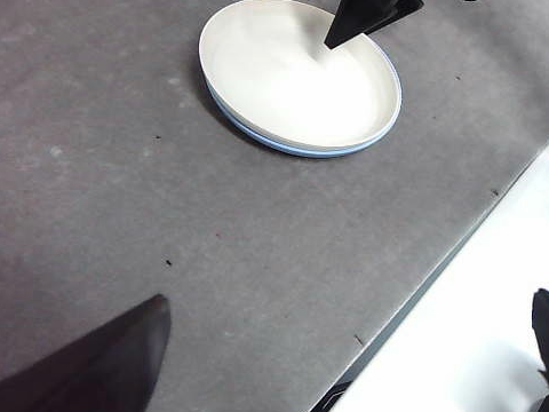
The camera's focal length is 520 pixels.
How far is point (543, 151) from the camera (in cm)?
59.0
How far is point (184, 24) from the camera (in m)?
0.549
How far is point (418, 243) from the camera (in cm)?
47.3
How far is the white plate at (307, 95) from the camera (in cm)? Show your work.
Real span: about 20.3 cm
Edge pixels: (208, 22), (384, 133)
Span in the image = sqrt((384 - 208)^2 + (133 - 22)^2) = 208 px
Distance = focal length * real span / span in the image = 520 * 20.3 / 208 = 50.8 cm
